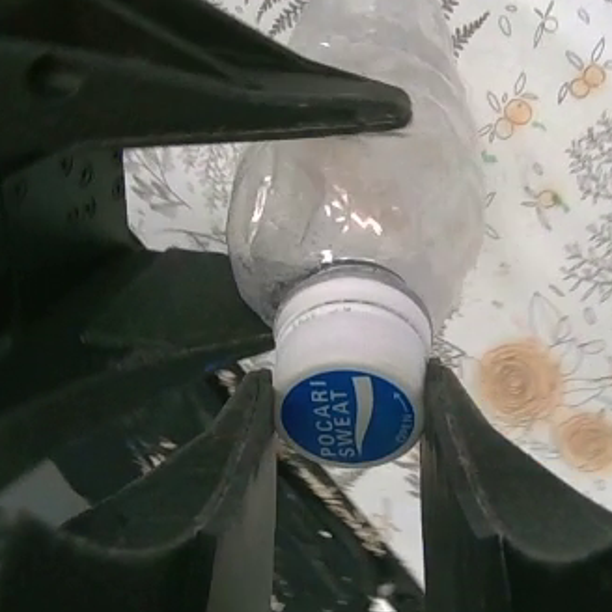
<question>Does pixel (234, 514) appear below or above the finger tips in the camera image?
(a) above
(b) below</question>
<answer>b</answer>
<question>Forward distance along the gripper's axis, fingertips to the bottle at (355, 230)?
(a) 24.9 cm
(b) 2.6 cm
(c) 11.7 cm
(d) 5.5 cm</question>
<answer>b</answer>
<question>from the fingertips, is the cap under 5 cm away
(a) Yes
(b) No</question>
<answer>a</answer>
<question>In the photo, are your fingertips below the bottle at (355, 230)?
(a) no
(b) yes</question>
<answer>b</answer>
